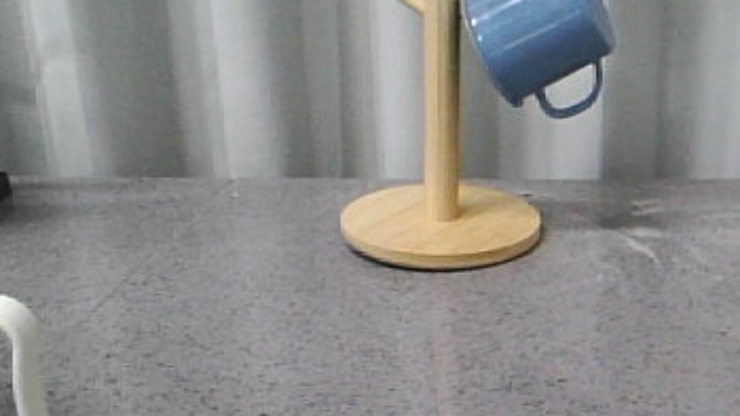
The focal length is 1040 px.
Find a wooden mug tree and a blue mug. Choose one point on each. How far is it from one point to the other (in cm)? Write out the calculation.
Wooden mug tree: pixel (445, 222), depth ≈ 64.3 cm
Blue mug: pixel (540, 22), depth ≈ 56.1 cm
Gap in the image plane ≈ 11.7 cm
Depth gap = 64.3 - 56.1 = 8.2 cm
Total distance = √(gap in the image plane² + depth gap²) = √(11.7² + 8.2²) = 14.3 cm
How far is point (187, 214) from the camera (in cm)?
70.5
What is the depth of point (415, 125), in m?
0.769
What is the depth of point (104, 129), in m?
0.787
